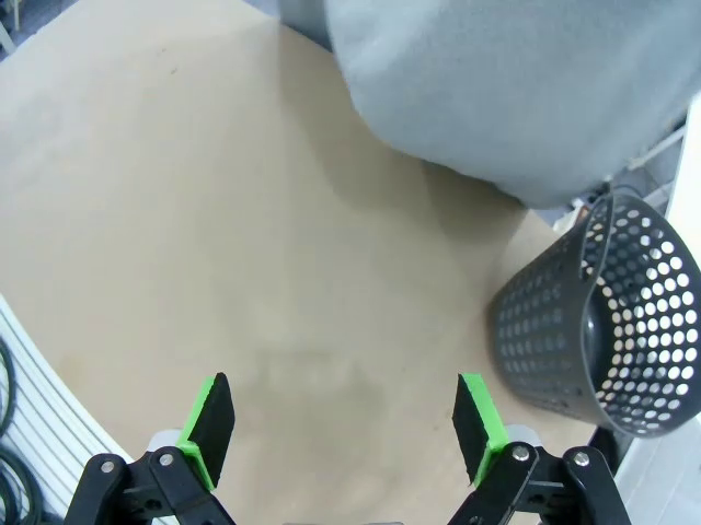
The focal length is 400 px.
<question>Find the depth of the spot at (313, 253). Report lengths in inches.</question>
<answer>18.5 inches.</answer>
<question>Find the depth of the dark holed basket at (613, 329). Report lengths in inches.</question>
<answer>18.8 inches.</answer>
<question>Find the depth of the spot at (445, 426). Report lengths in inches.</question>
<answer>17.5 inches.</answer>
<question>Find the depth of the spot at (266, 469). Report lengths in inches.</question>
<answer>15.8 inches.</answer>
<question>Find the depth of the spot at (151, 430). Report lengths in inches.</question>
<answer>15.3 inches.</answer>
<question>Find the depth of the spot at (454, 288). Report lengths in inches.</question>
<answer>19.2 inches.</answer>
